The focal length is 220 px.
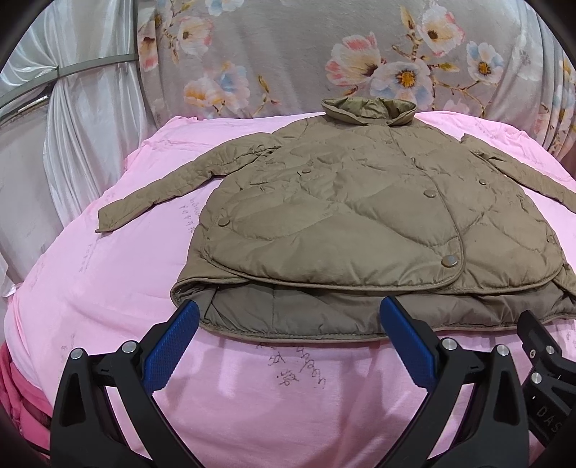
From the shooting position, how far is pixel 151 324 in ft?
0.533

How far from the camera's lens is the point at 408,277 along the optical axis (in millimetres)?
128

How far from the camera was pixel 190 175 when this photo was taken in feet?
1.306

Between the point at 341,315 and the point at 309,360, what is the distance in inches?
1.55

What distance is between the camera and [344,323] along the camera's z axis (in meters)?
0.122

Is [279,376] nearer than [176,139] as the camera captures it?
Yes

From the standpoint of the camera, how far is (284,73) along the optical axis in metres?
0.572

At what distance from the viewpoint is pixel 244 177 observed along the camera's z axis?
0.341 metres

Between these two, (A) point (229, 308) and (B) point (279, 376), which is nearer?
(B) point (279, 376)

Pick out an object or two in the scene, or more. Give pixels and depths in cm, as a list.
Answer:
- whole olive jacket [360,201]: 19.1 cm
- pink bedspread [107,288]: 20.2 cm

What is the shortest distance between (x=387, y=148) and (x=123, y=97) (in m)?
0.827

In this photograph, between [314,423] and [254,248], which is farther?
[254,248]

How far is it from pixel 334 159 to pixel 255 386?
30.5 cm

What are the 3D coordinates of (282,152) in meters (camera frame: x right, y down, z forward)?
(-0.010, -0.157, 0.402)

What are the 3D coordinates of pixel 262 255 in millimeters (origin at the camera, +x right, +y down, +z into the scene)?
(-18, 15, 162)

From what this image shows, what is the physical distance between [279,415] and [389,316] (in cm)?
9.0

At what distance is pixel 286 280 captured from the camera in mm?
148

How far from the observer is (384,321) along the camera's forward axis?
0.103 meters
